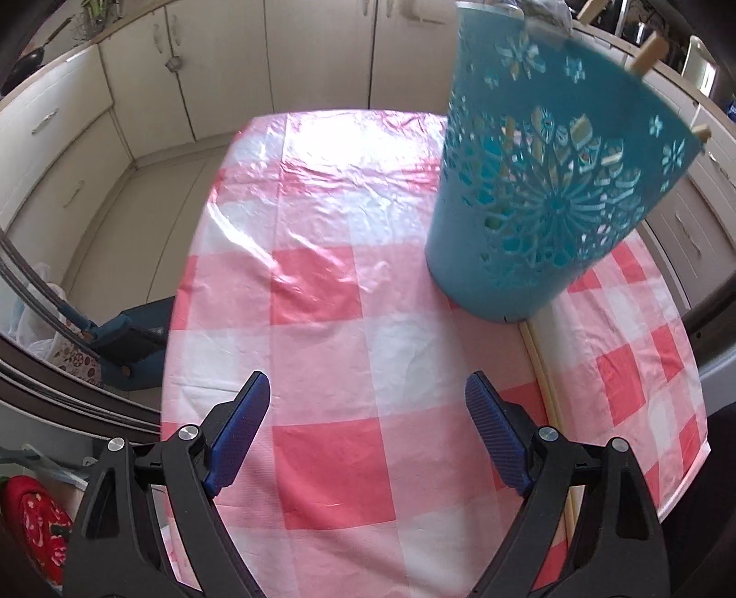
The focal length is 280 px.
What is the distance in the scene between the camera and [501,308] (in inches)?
6.02

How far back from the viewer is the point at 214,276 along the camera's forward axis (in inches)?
6.59

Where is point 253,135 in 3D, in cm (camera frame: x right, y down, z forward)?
(-12.4, -17.9, 25.7)

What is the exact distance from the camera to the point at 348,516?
10.6cm

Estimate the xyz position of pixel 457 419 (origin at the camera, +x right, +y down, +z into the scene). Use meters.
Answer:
(0.049, 0.064, 0.136)

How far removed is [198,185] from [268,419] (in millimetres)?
1040

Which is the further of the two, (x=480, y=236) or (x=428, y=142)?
(x=428, y=142)

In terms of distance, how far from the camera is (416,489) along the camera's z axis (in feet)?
0.38

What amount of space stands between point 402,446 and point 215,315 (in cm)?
12.9

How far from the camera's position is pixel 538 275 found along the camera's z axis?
0.12 metres

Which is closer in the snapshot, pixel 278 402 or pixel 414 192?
pixel 278 402

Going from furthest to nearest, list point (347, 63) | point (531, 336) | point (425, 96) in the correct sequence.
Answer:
1. point (425, 96)
2. point (347, 63)
3. point (531, 336)

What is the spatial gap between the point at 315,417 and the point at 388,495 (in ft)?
0.18

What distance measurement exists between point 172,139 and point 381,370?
4.336 feet

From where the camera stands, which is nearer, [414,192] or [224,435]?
[224,435]

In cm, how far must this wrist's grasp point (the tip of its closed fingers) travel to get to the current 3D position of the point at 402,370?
2.7

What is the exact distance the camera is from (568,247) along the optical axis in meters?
0.10

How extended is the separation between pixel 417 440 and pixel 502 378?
63 mm

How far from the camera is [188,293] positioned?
6.27 inches

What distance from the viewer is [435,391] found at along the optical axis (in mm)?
144

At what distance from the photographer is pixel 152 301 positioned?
60.8cm

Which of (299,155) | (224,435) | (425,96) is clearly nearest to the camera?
(224,435)

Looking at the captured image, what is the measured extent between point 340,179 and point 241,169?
0.10 m

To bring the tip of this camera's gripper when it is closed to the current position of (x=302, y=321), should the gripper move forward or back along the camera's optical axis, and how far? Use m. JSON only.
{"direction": "forward", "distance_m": 0.028}

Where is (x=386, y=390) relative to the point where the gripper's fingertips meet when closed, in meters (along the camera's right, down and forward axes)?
(0.011, 0.013, 0.012)

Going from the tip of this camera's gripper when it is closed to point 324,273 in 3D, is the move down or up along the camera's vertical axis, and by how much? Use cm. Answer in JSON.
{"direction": "up", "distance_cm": 5.0}

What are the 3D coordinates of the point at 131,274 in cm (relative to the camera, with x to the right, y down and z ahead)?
(-73.2, -7.6, 65.7)
